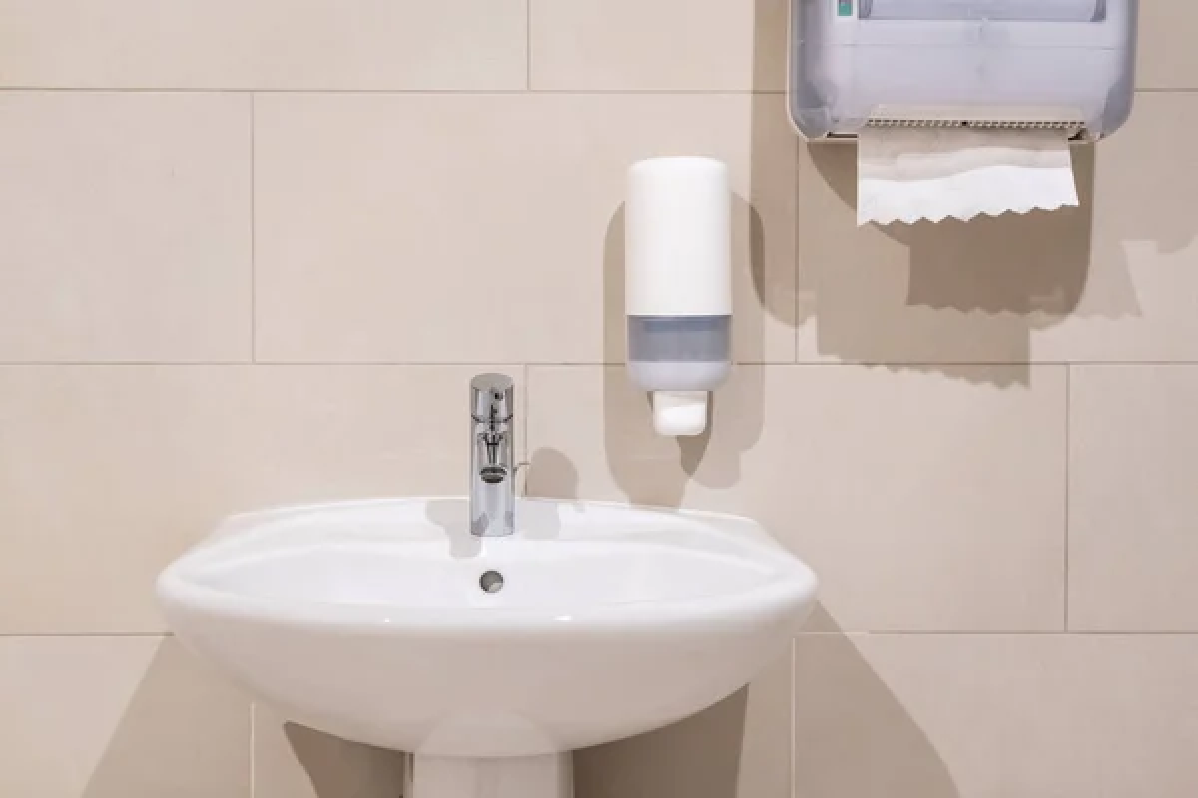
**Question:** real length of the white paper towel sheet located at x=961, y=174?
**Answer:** It measures roughly 22.3cm.

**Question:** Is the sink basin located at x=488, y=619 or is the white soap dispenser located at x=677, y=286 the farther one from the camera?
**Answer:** The white soap dispenser is further.

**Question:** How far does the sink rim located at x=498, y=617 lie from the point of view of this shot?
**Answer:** 162.6cm from the camera.

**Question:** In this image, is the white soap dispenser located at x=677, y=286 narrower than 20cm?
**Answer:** Yes

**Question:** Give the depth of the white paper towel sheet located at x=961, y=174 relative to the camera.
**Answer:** The depth is 195.6cm.

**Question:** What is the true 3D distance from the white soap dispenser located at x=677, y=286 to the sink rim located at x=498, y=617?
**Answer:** About 46.8cm apart.

